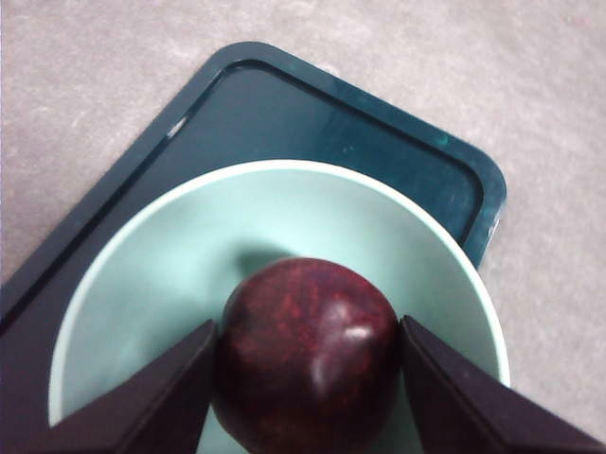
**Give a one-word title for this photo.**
Grasping

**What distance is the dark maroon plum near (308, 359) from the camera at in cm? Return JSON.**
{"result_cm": 10.0}

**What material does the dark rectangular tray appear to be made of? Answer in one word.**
Plastic

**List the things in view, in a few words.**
Dark plum-like object, pale green bowl, dark tray, gripper fingers, speckled surface

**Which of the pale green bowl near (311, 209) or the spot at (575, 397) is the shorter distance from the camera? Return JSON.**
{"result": "pale green bowl near (311, 209)"}

